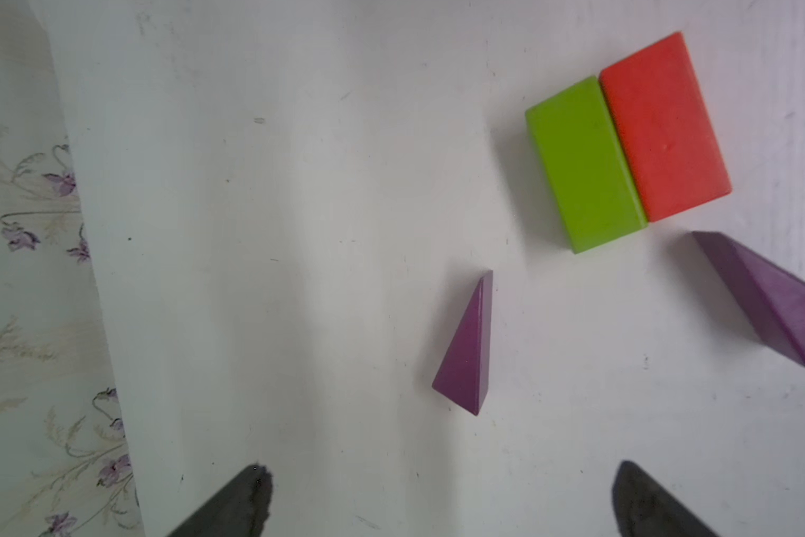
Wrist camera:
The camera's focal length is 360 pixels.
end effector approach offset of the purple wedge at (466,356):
7 centimeters
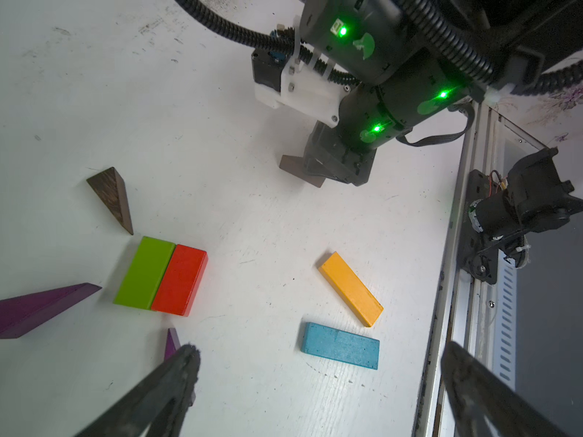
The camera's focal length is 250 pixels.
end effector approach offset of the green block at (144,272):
12 centimeters
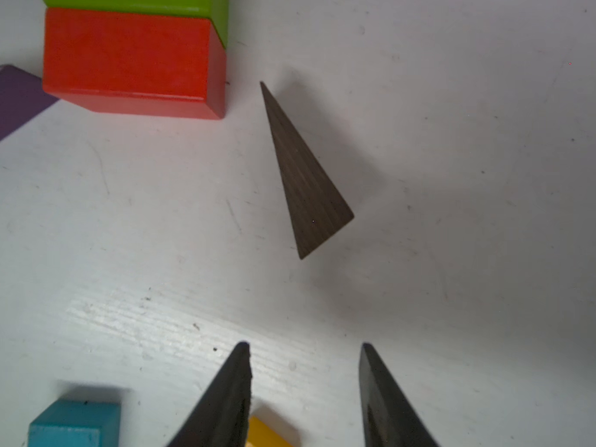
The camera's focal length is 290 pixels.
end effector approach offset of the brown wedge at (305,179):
5 centimeters
